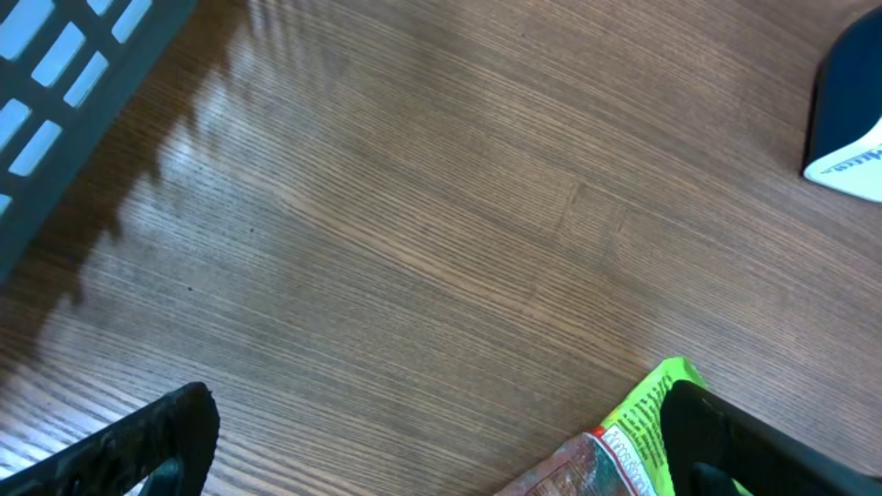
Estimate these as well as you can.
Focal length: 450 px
How big is the sideways gap from the hand to the green packet, and which way? A rough figure will do. -> 10 centimetres right
How far is the green packet displaced vertically from the end effector's aim, in the end effector frame? A rough figure will do. -> 15 centimetres down
How far does the hand need to go straight ahead to be even with the green packet? A rough figure will do. -> 10 centimetres
